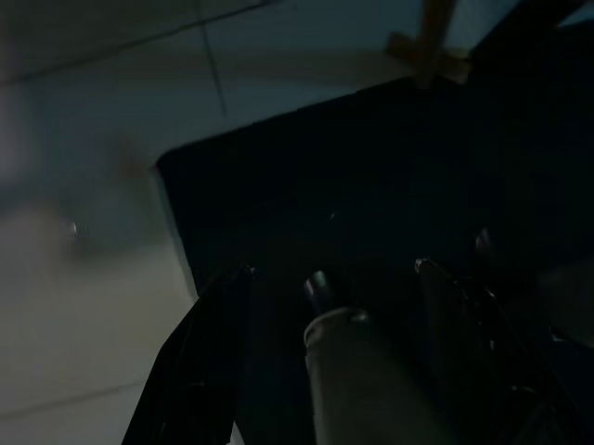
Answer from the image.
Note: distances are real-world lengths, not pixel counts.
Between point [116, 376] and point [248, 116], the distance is 48.4cm.
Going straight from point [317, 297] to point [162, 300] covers 25.3cm.
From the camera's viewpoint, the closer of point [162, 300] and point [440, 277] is point [440, 277].
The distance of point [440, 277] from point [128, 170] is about 63.2cm.
